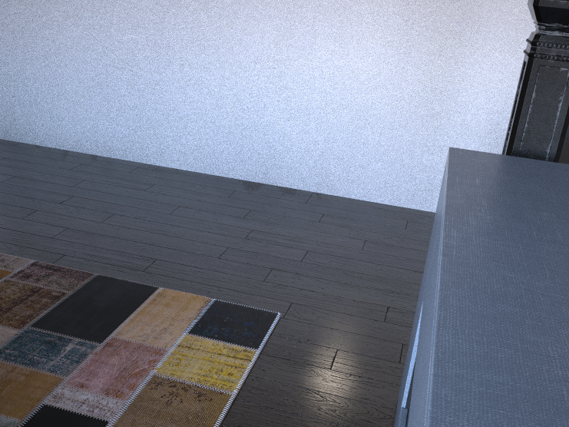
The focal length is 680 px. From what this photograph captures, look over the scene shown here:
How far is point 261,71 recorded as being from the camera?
13.8ft

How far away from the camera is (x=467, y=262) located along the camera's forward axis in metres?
1.13

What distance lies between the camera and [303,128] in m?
4.25

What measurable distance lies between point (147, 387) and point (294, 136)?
8.04 ft

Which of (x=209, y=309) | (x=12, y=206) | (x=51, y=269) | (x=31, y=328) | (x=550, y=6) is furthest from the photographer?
(x=12, y=206)

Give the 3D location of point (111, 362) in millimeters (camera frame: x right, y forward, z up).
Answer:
(-574, 2214, -496)

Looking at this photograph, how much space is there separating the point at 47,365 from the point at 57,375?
0.07m

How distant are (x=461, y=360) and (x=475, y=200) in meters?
0.72

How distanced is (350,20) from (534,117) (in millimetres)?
2121

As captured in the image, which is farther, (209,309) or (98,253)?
(98,253)

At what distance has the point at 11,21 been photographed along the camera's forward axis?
14.7 feet

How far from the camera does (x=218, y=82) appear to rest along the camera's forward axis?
14.1 ft

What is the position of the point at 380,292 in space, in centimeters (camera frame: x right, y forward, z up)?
(42, 301, -35)

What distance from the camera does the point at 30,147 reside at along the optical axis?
4.66 metres

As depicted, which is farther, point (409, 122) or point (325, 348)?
point (409, 122)

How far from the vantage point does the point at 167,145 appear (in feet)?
14.7

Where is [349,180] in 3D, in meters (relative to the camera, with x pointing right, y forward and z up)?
(0.40, 4.28, 0.21)

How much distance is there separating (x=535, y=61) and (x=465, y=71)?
6.46ft

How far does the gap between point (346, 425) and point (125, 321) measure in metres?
0.92

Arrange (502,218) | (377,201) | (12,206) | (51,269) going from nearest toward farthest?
(502,218) < (51,269) < (12,206) < (377,201)

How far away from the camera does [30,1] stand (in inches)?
174

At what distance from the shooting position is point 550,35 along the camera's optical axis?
2.00 m
